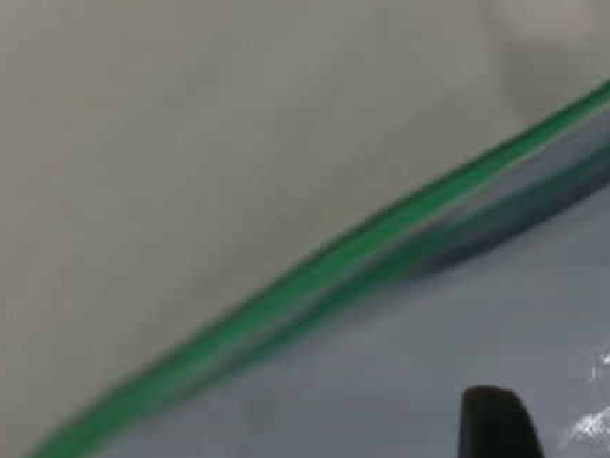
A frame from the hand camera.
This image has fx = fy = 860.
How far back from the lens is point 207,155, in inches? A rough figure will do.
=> Approx. 15in.
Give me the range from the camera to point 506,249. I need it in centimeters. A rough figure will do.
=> Approx. 35cm.
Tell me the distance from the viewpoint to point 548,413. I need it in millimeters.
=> Approx. 338mm.
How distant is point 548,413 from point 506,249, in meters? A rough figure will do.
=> Approx. 0.07m.
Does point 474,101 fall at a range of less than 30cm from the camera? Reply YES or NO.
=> NO.
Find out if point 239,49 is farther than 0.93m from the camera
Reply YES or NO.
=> NO.
